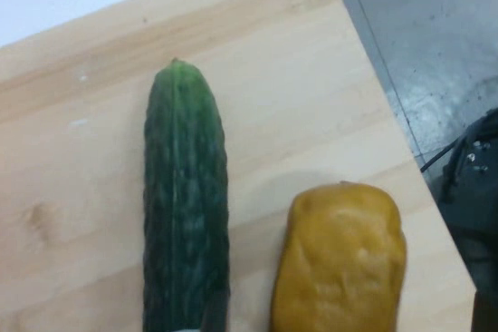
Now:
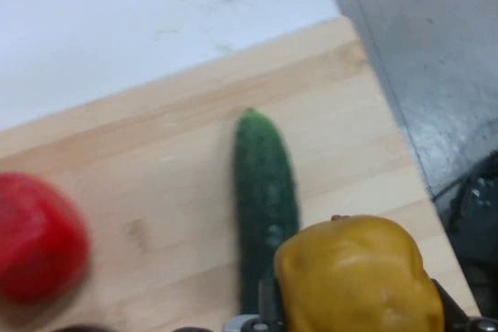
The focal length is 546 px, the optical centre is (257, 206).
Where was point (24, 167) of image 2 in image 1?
out of view
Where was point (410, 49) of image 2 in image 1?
[396, 2]
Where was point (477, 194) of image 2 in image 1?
[473, 159]
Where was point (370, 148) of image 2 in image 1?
[340, 100]
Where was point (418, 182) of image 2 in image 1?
[403, 142]
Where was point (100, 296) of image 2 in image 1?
out of view
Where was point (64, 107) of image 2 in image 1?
out of view
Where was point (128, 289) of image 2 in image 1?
[29, 295]
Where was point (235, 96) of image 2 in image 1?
[164, 38]
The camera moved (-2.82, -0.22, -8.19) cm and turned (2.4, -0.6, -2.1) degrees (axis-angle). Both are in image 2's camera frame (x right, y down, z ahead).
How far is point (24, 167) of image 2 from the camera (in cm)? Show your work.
In image 1: out of view, so can't triangulate
Estimated depth ≈ 37.6 cm
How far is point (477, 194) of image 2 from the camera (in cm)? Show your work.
In image 1: (473, 159)
Lens distortion: small
With the camera's turn undone = (473, 159) rotated by (-2.4, 0.6, 2.1) degrees = (480, 190)
Disparity in y = 190 - 194 = -4 px, too small to triangulate
Estimated depth ≈ 78.2 cm
